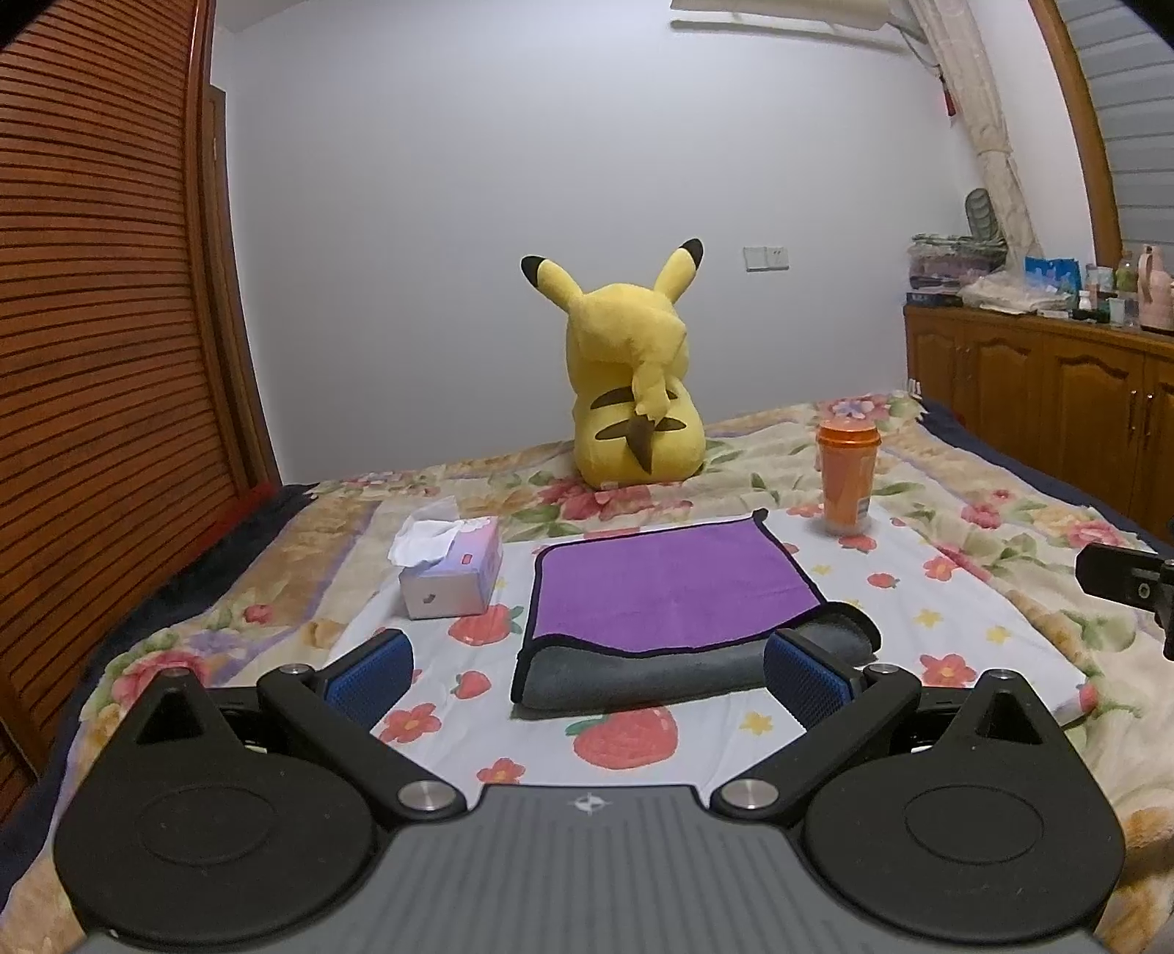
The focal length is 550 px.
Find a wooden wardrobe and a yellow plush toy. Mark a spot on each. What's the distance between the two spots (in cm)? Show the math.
Wooden wardrobe: pixel (132, 425), depth ≈ 61.4 cm
Yellow plush toy: pixel (637, 425), depth ≈ 88.8 cm
Difference in the image plane ≈ 79.1 cm
Depth difference = 88.8 - 61.4 = 27.4 cm
Straight-line distance = √(difference in the image plane² + depth difference²) = √(79.1² + 27.4²) = 83.7 cm
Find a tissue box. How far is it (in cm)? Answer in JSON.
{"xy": [454, 584], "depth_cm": 56.3}
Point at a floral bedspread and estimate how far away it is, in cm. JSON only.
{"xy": [988, 525], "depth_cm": 63.1}
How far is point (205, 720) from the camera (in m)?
0.066
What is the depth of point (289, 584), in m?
0.685
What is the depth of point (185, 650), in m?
0.479
